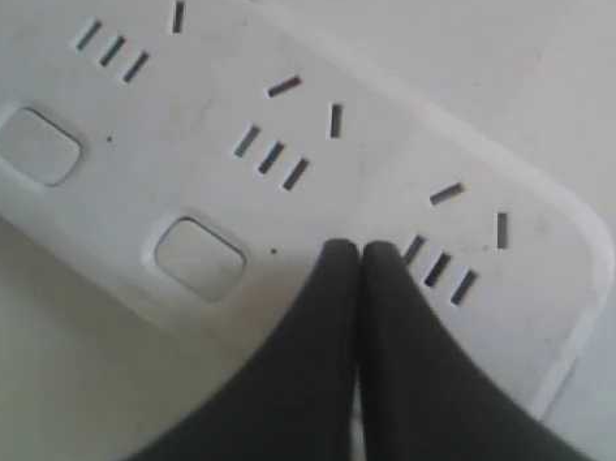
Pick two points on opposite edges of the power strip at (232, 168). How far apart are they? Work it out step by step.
Physical size ≈ 7.3 cm
Edges: (139, 313), (320, 32)
Size in the image = sqrt((320 - 139)^2 + (313 - 32)^2) = 334 px
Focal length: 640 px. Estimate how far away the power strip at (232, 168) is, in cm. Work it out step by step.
Distance from the camera = focal length * physical size / size in the image = 640 * 7.3 / 334 = 14.0 cm
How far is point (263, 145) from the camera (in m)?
0.142
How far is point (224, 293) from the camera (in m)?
0.136
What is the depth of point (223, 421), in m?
0.071
